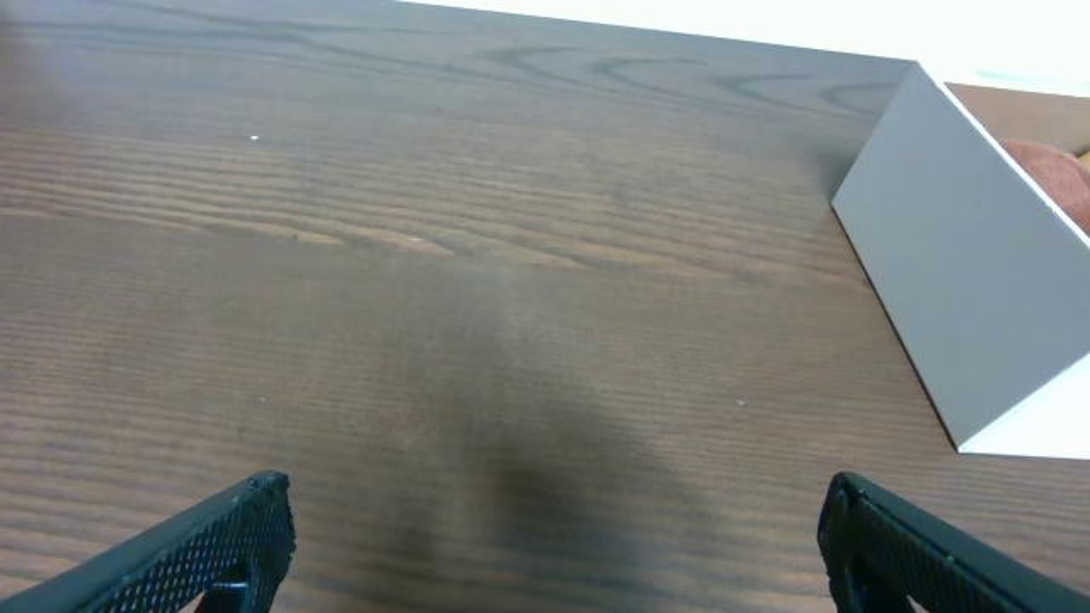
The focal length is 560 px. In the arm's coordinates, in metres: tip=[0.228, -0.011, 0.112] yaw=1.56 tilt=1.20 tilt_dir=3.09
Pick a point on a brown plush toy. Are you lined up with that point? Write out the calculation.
Brown plush toy: at (1058, 171)
Going straight down, the gripper lands: below the picture
Gap right in the picture ≈ 0.238 m
Gap up in the picture ≈ 0.179 m
Picture right, in the arm's axes = (cos(yaw), sin(yaw)) = (cos(1.56), sin(1.56)) = (0.011, 1.000)
Picture up, in the arm's axes = (-sin(yaw), cos(yaw)) = (-1.000, 0.011)
Move = gap right · picture right + gap up · picture up = 0.238 · (0.011, 1.000) + 0.179 · (-1.000, 0.011) = (-0.176, 0.240) m
Target = tip + move = (0.228, -0.011) + (-0.176, 0.240) = (0.052, 0.229) m
Length of the move = √((-0.176)² + 0.240²) = 0.298 m
Lined up (within 0.02 m)? 0.298 ≥ 0.02, so no
